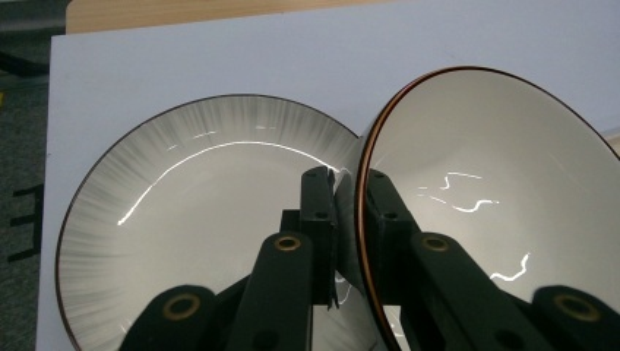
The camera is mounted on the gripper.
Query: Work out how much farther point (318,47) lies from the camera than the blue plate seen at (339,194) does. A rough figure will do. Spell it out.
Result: can't see any blue plate
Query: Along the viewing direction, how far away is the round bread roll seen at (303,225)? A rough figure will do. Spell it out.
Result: no round bread roll in this image
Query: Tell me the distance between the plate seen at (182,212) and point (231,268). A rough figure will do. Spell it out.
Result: forty-seven millimetres
